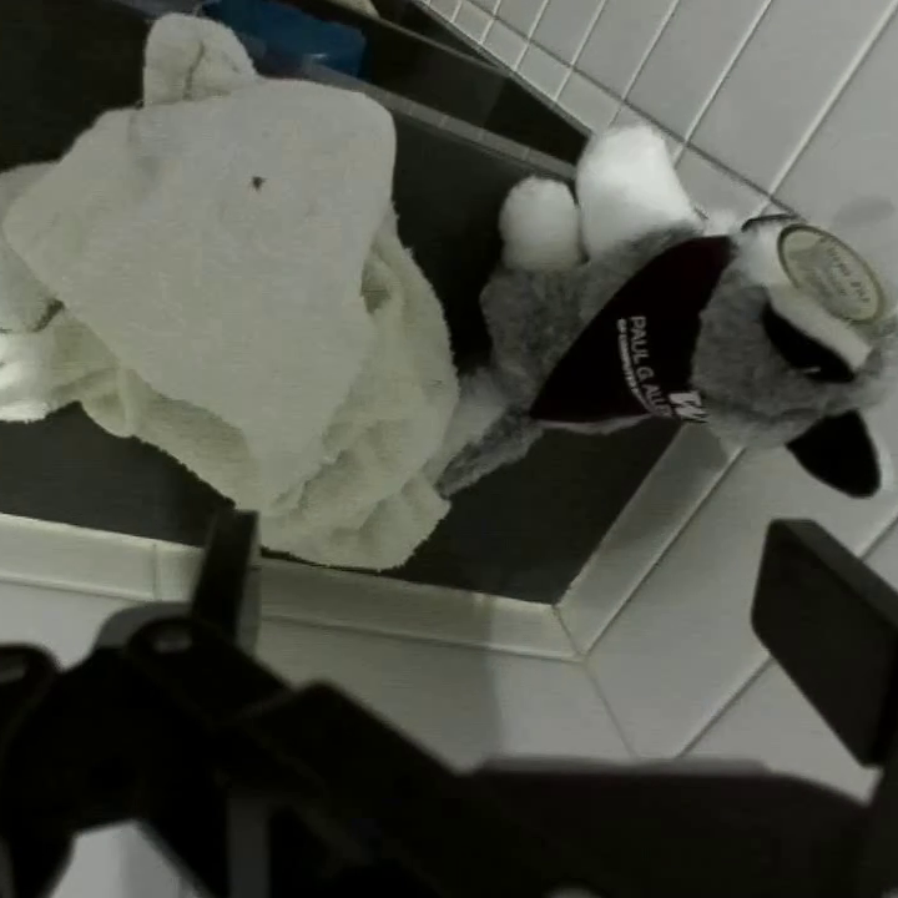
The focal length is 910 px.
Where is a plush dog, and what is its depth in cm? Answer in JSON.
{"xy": [743, 328], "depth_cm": 27.2}
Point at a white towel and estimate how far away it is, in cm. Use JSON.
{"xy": [233, 326], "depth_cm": 26.5}
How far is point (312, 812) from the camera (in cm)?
8.3
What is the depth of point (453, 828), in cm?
7.6
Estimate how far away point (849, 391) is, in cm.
26.5
